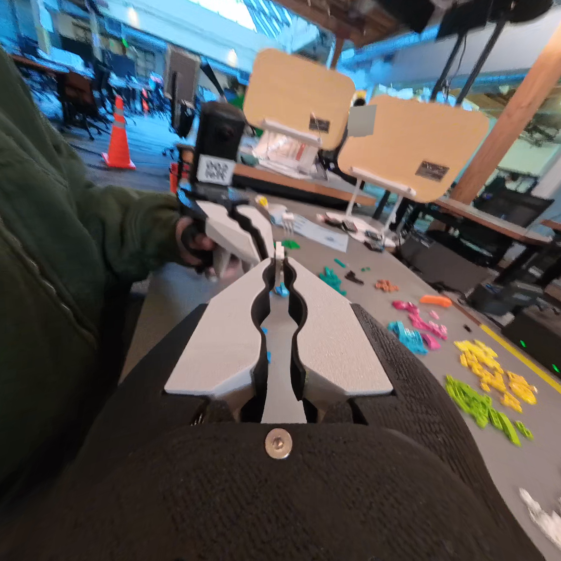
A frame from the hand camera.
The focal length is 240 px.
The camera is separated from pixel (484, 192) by 3.04 meters.
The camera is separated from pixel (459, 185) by 2.57 meters.
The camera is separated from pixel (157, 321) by 0.26 meters.
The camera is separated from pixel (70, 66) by 3.85 meters.
